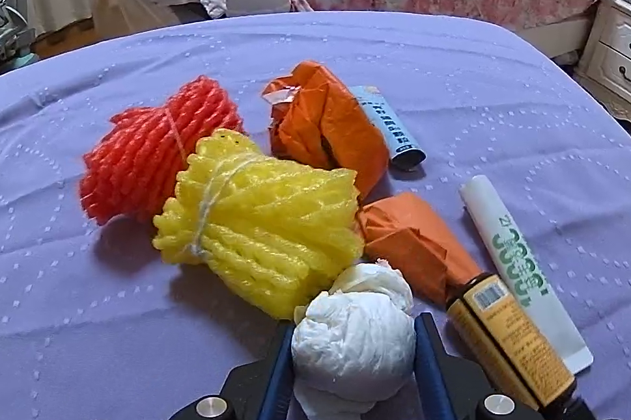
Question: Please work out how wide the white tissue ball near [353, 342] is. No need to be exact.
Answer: ~0.03 metres

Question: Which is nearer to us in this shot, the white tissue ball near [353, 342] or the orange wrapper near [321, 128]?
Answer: the white tissue ball

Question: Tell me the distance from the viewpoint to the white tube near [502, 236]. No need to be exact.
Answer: ~0.16 metres

